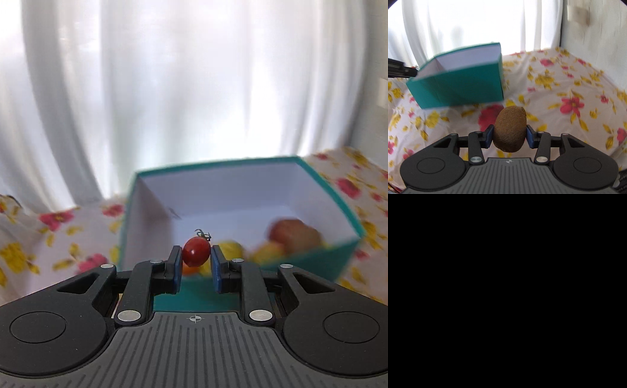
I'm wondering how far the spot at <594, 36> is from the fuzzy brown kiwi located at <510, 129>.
543 mm.
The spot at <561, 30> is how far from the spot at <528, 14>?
243 mm.
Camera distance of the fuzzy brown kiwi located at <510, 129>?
111 mm.
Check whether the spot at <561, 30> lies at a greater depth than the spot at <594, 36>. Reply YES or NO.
YES.
